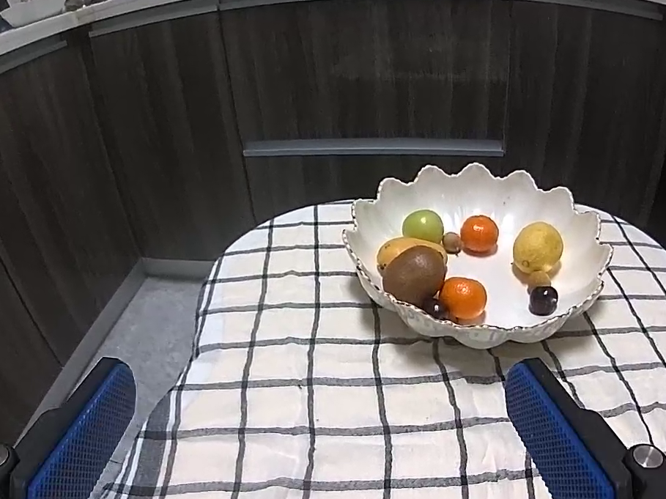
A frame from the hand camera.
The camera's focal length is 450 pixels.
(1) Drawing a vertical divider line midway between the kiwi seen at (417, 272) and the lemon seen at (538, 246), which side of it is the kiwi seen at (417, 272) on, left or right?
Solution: left
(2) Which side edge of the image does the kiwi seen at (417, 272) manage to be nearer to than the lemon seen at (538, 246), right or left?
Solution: left
